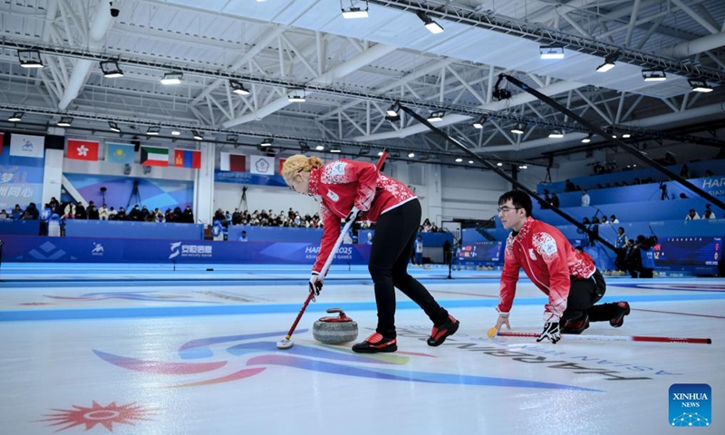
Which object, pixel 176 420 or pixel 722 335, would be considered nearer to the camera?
pixel 176 420

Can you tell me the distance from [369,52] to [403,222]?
12.0m

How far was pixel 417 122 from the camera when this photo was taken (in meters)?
24.4

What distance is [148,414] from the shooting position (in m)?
1.68

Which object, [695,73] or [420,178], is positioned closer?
[695,73]

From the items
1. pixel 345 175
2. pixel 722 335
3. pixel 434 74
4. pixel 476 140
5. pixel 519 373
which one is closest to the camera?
pixel 519 373

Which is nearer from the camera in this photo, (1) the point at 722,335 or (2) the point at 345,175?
(2) the point at 345,175

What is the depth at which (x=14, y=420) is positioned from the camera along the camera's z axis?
5.29ft

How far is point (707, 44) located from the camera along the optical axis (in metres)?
12.7

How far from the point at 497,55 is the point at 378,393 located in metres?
11.3

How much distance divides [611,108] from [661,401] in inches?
966

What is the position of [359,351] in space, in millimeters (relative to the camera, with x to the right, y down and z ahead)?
(-17, 703, 2896)

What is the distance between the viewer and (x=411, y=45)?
11539mm

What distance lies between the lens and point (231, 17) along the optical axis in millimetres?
14531

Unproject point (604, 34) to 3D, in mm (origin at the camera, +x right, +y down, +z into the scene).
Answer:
(5855, -4427, 13352)

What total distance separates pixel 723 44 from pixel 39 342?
14.4m

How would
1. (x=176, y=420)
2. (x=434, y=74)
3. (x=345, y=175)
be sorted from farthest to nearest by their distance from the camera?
(x=434, y=74) → (x=345, y=175) → (x=176, y=420)

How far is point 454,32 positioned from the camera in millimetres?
10930

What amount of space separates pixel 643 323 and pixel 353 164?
2.98m

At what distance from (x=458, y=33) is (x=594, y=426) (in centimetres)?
1043

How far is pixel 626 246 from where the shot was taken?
528 inches

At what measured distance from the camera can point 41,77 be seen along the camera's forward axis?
64.8ft

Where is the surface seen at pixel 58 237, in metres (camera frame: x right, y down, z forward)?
(-7.97, 0.53, 14.44)
